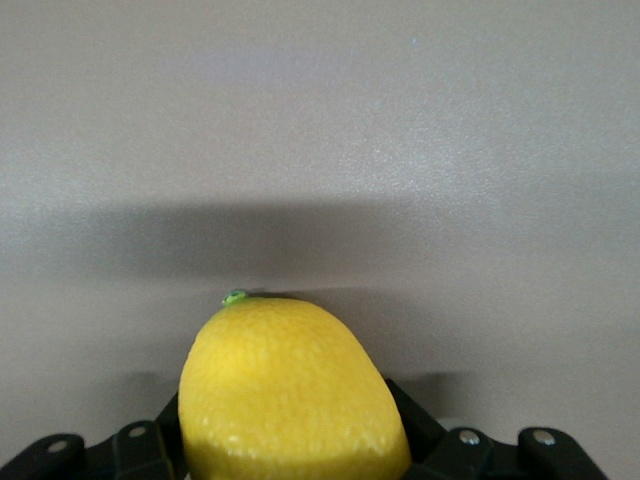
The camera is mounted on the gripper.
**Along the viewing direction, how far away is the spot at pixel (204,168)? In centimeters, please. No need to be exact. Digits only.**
14

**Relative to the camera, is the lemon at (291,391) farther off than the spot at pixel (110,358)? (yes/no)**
no

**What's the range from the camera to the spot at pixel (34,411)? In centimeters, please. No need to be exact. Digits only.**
15

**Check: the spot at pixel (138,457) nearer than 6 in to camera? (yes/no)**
yes

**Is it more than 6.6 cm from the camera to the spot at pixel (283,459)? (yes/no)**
yes

